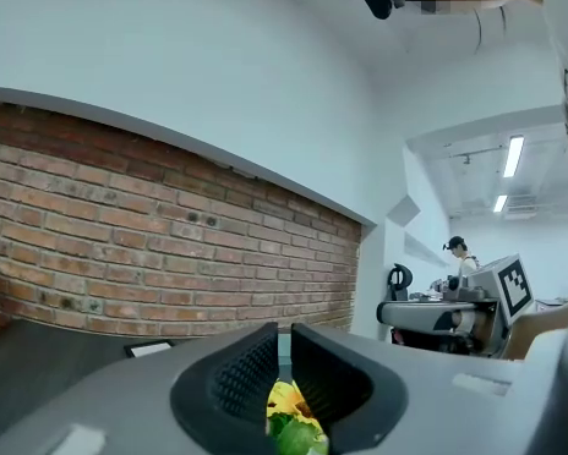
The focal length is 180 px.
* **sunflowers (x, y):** (284,404)
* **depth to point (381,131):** 1.272 m.
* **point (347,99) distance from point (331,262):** 1.087 m.
